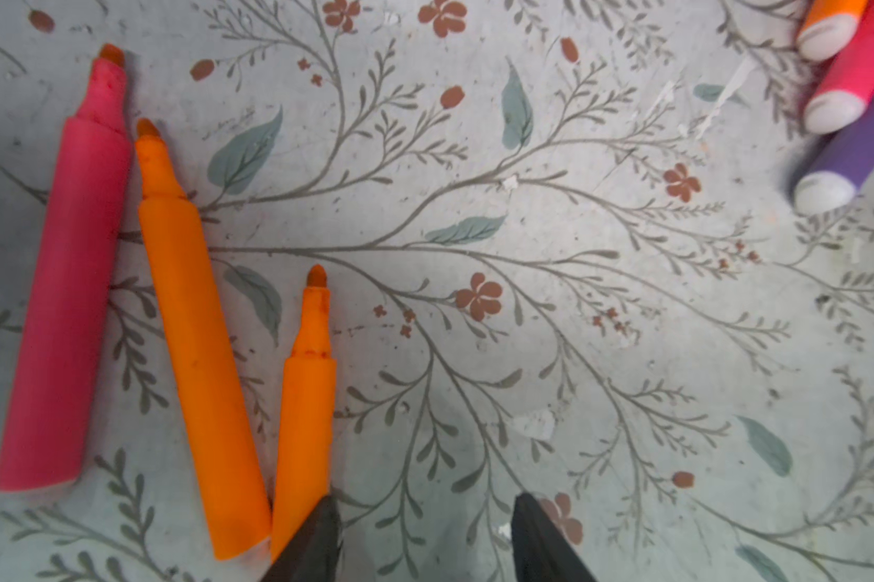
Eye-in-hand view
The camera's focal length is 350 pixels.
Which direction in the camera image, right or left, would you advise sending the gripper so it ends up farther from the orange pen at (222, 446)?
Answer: right
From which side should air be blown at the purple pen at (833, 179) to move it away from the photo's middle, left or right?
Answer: left
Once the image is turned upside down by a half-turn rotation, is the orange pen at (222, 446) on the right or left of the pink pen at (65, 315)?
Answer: left
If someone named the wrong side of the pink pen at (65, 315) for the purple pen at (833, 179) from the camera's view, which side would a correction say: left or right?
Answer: right
